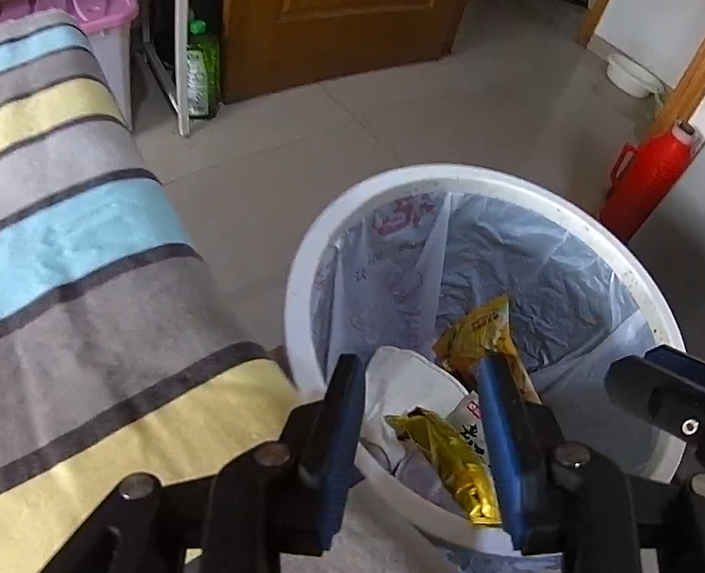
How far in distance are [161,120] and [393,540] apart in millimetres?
1096

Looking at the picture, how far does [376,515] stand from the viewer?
12.7 cm

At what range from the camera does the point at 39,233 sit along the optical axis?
15.7 centimetres

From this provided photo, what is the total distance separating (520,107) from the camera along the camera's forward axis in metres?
1.345

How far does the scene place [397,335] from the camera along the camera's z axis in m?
0.391

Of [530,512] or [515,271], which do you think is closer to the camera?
[530,512]

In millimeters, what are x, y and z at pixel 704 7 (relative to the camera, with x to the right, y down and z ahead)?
(1582, -1276, 1340)

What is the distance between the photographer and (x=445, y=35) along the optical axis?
1323 mm

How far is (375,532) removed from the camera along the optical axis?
122mm

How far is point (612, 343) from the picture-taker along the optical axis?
0.925 ft

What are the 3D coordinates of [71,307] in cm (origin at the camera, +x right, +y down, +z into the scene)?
(-10.2, 0.9, 14.4)

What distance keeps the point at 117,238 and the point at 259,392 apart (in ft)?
0.275

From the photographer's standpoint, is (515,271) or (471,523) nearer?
(471,523)

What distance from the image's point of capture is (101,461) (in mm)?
117

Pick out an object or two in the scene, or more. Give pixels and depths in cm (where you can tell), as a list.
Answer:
- gold snack wrapper (451, 456)
- white trash bin (344, 227): 25.3 cm

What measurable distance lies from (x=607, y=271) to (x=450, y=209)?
12.3 centimetres

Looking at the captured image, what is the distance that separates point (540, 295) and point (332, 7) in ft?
3.236

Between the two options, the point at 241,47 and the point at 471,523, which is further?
the point at 241,47
